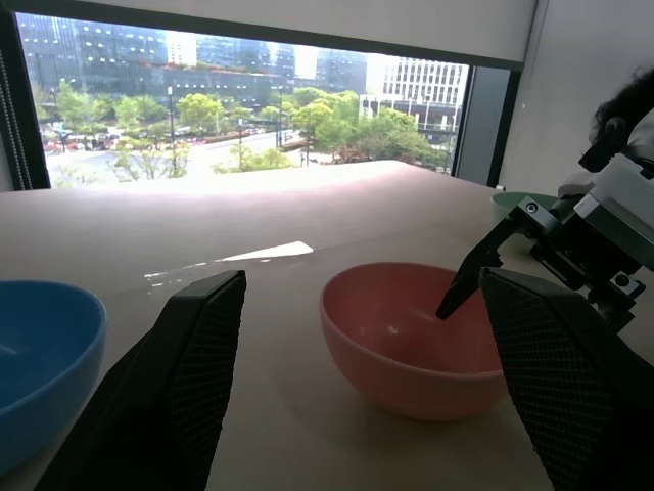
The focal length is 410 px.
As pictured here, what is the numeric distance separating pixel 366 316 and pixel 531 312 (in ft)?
0.72

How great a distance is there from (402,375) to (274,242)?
0.973ft

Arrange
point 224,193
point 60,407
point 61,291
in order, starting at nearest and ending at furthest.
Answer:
point 60,407, point 61,291, point 224,193

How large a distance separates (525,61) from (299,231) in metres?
1.22

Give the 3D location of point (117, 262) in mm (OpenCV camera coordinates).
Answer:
(-210, 18, 398)

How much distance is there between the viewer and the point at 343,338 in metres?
0.22

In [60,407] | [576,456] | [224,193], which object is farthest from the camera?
[224,193]

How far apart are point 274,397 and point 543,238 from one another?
17.9cm

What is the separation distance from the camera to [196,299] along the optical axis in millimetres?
78

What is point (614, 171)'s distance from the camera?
0.18 metres

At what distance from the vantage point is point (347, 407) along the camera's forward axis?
0.23 metres

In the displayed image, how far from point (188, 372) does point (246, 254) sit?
1.224ft

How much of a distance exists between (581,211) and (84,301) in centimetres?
27.5

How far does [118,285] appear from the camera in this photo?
355 mm

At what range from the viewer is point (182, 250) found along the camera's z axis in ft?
1.43

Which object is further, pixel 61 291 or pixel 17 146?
pixel 17 146

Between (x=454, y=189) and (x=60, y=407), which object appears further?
(x=454, y=189)

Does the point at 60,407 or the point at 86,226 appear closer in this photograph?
the point at 60,407

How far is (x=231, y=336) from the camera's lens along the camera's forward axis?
3.49 inches

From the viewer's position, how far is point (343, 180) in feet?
2.50

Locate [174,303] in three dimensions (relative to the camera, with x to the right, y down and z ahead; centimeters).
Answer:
(-3.0, 1.1, 7.8)

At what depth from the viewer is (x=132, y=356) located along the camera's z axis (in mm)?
67

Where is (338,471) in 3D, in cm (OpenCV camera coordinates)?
(0.4, 11.0, 19.6)
